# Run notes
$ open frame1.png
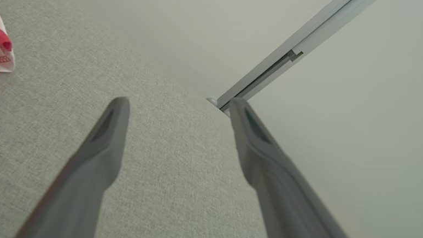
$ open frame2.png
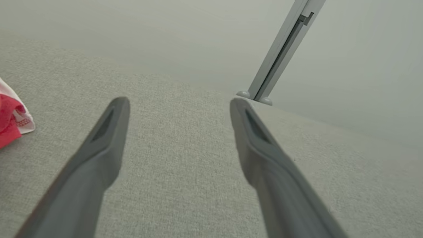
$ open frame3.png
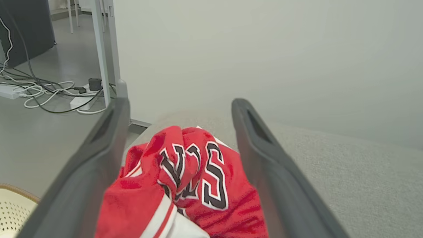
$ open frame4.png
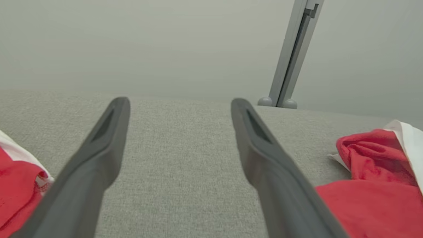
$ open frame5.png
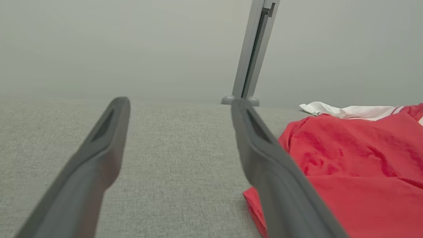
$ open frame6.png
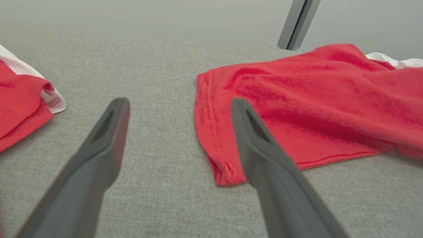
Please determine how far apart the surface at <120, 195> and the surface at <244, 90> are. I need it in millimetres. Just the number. 147
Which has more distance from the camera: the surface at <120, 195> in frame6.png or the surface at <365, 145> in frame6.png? surface at <365, 145> in frame6.png
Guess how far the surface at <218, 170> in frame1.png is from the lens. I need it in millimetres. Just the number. 344
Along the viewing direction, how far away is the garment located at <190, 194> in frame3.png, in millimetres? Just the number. 250
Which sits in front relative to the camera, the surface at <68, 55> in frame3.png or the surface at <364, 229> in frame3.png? surface at <364, 229> in frame3.png
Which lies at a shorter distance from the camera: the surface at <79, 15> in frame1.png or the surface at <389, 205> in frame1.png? surface at <79, 15> in frame1.png
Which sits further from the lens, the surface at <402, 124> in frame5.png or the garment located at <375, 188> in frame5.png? surface at <402, 124> in frame5.png
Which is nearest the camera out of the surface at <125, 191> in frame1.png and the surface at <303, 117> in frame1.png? surface at <125, 191> in frame1.png
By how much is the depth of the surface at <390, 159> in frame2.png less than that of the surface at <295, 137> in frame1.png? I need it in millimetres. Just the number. 386
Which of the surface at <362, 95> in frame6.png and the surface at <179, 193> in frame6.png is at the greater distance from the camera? surface at <362, 95> in frame6.png
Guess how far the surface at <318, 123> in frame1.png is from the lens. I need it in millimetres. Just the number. 827
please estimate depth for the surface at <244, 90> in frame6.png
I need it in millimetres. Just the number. 263
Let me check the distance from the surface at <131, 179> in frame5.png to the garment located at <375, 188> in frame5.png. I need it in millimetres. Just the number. 242
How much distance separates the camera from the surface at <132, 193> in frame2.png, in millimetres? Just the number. 235
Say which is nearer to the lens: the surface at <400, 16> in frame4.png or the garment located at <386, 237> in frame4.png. garment located at <386, 237> in frame4.png
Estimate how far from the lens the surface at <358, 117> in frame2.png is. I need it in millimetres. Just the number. 844
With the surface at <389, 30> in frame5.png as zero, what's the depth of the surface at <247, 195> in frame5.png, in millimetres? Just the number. -472
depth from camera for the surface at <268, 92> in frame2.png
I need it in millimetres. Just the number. 798
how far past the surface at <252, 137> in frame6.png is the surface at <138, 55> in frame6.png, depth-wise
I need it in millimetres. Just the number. 248
